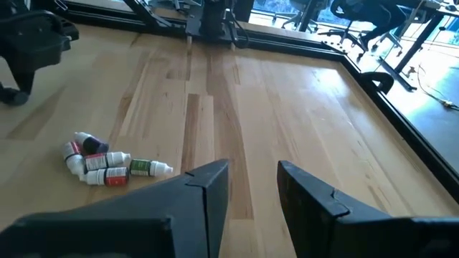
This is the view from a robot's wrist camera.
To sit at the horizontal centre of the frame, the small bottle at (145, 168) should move right.
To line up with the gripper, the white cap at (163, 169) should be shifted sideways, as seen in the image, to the right.
